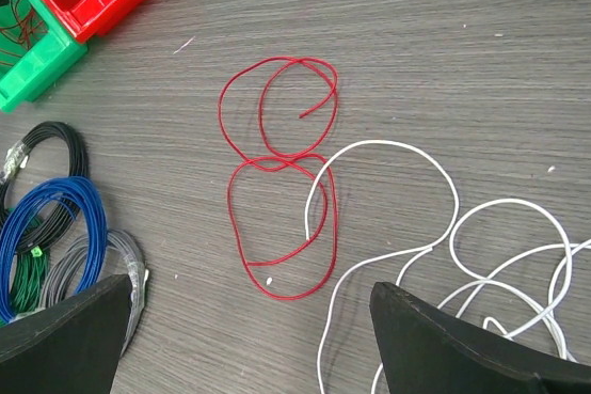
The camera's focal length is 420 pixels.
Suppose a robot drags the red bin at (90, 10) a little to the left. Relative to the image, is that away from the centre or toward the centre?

Away from the centre.

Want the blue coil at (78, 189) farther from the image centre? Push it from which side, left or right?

Right.

